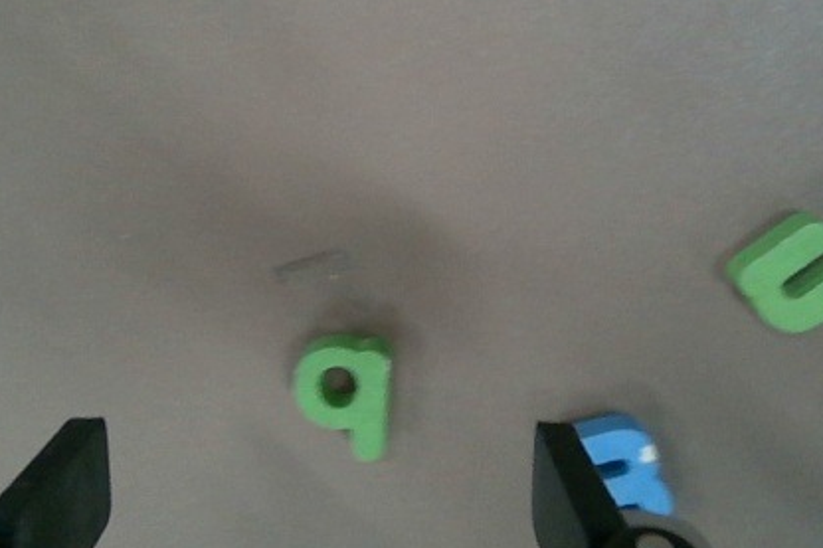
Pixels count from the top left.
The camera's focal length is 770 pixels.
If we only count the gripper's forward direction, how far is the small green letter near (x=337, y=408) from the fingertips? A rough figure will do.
The small green letter near (x=337, y=408) is 0.03 meters ahead.
